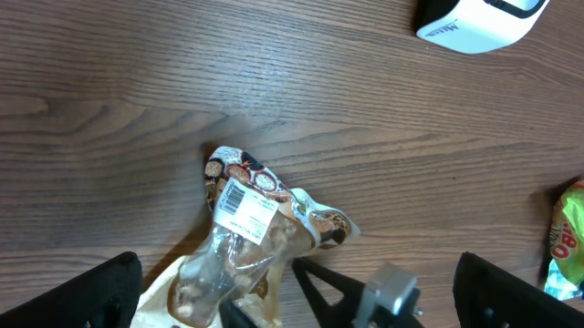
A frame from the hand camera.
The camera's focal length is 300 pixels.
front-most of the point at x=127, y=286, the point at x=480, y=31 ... the point at x=127, y=286
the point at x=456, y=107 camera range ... 34.2 cm
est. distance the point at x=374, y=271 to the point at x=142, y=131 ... 30.3 cm
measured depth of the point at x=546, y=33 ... 35.8 cm
